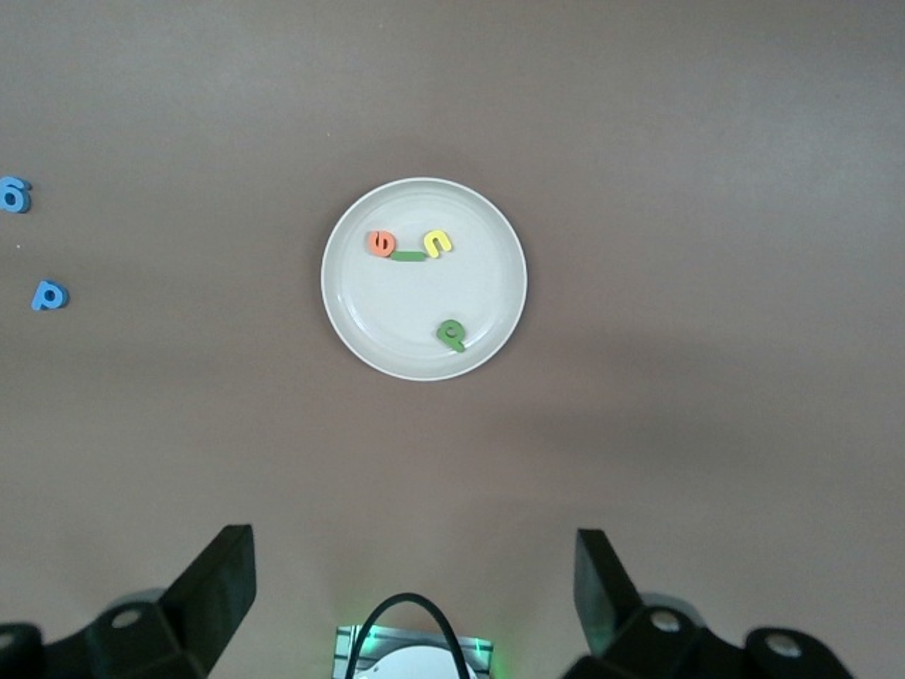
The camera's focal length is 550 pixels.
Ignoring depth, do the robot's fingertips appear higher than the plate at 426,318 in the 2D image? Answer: no
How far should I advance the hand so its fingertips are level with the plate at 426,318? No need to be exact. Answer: 16 in
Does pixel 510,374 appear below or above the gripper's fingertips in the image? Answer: above
